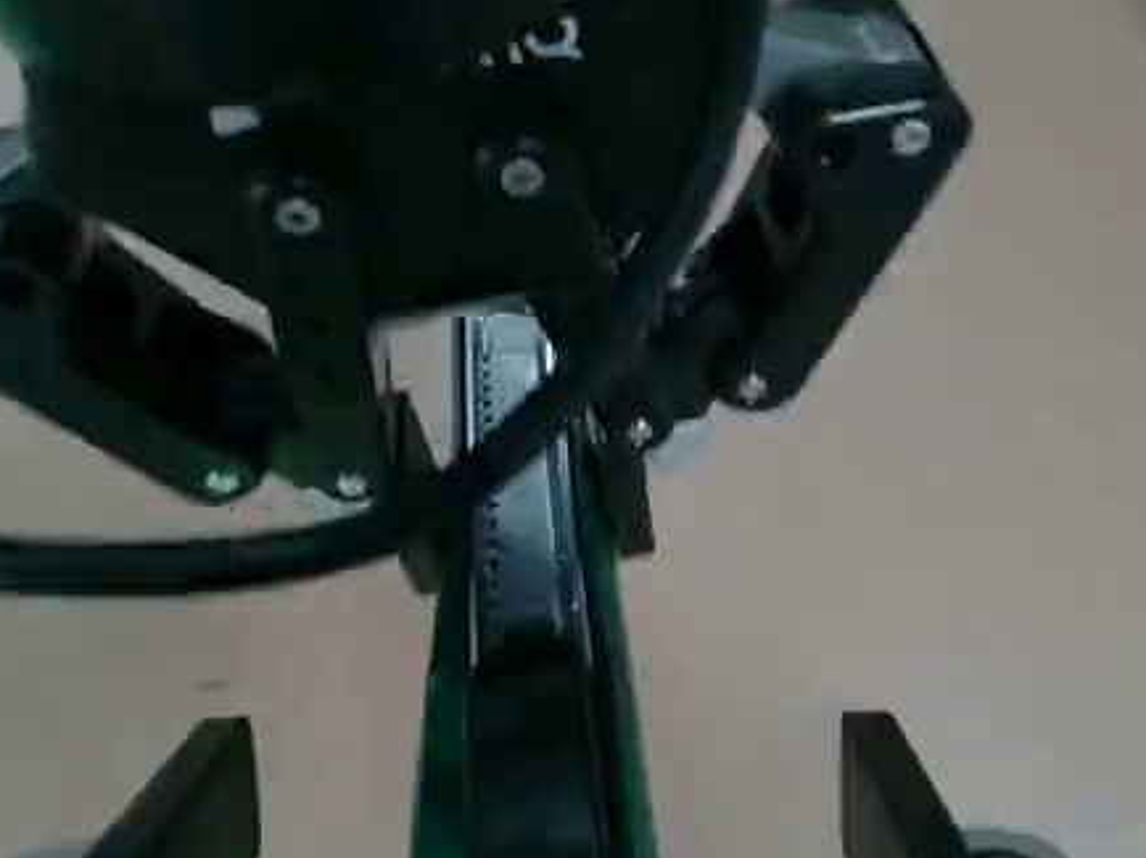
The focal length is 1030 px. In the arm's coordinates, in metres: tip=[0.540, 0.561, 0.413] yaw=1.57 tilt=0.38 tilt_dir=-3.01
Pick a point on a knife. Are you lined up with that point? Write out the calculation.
Knife: at (526, 729)
Going straight down, the gripper lands at: (557, 721)
Gap right in the picture ≈ -0.001 m
Gap up in the picture ≈ 0.001 m
Picture right, in the arm's axes = (cos(yaw), sin(yaw)) = (cos(1.57), sin(1.57)) = (0.001, 1.000)
Picture up, in the arm's axes = (-sin(yaw), cos(yaw)) = (-1.000, 0.001)
Move = gap right × picture right + gap up × picture up = -0.001 × (0.001, 1.000) + 0.001 × (-1.000, 0.001) = (-0.001, -0.001) m
New position = tip + move = (0.540, 0.561) + (-0.001, -0.001) = (0.539, 0.560) m
Length of the move = √((-0.001)² + (-0.001)²) = 0.001 m
Lined up (within 0.02 m)? 0.001 < 0.02, so yes
